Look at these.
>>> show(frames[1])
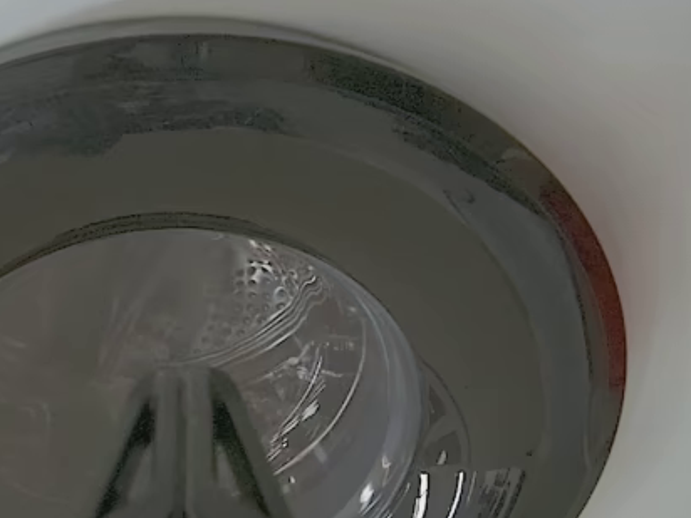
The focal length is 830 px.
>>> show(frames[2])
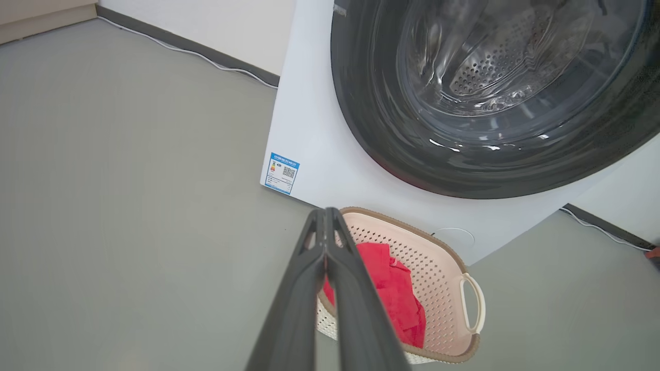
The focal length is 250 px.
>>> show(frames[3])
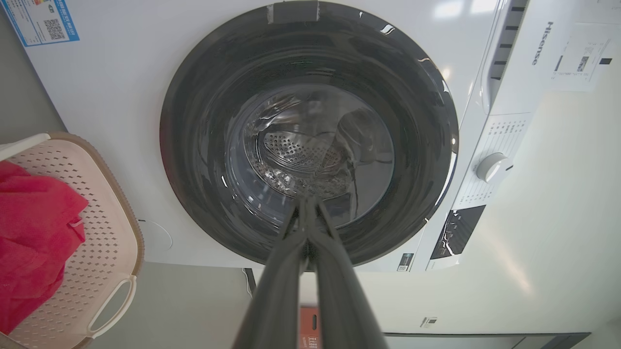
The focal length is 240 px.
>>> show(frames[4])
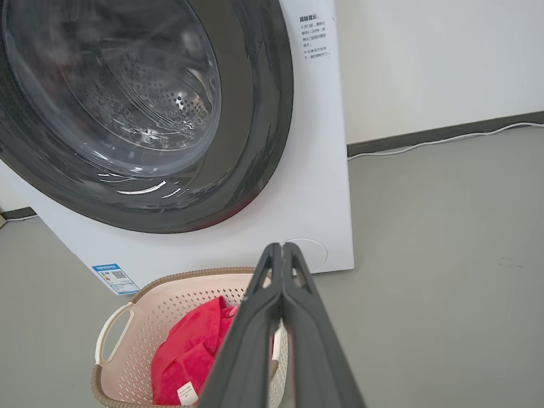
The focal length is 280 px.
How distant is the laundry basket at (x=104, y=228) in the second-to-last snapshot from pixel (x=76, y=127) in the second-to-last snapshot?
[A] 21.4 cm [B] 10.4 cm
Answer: A
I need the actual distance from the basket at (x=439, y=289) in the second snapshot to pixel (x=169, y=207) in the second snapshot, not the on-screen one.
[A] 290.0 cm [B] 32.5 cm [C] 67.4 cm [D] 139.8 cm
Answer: C
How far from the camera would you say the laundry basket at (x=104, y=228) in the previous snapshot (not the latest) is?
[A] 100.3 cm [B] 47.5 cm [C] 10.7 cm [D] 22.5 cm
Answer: B
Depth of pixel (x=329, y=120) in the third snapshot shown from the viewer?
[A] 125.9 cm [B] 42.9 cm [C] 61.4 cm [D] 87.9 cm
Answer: B
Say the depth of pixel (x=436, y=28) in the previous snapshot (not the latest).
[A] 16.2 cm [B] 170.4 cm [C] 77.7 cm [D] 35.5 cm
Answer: D
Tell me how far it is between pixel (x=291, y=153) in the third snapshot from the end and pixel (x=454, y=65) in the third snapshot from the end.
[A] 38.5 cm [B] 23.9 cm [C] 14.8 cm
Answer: A
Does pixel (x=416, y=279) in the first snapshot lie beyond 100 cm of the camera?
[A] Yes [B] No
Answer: B
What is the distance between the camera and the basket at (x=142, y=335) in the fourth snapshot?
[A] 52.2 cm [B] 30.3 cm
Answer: A
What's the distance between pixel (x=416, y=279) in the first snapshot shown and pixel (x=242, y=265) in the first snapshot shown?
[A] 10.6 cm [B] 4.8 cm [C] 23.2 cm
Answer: A
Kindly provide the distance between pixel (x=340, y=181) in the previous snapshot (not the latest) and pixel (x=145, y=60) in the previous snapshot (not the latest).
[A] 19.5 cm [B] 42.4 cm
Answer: B
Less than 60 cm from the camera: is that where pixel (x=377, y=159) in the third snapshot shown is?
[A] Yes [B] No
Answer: A
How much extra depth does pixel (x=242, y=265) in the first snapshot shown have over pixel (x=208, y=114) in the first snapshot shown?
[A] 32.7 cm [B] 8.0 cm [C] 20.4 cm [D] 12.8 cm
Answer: D
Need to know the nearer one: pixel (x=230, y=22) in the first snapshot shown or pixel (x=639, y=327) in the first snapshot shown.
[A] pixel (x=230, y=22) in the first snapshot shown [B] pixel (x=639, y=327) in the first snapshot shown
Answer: A
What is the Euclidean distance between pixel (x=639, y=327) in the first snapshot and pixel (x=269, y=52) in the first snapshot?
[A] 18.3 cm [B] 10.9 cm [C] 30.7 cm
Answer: C
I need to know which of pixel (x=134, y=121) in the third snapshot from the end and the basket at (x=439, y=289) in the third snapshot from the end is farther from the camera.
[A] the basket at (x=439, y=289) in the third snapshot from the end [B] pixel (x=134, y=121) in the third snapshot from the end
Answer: B
